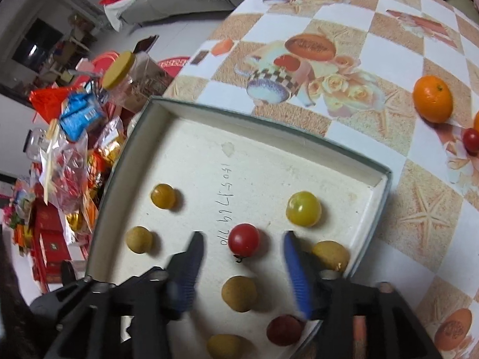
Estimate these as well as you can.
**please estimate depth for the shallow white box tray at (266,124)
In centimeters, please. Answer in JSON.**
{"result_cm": 12.5}

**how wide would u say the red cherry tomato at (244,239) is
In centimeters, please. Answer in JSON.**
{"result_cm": 2.2}

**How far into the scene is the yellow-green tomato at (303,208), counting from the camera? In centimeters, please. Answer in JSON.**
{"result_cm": 11.5}

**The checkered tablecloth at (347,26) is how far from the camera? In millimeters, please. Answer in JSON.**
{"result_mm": 148}

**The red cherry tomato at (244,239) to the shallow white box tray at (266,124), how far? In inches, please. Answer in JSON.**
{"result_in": 2.9}

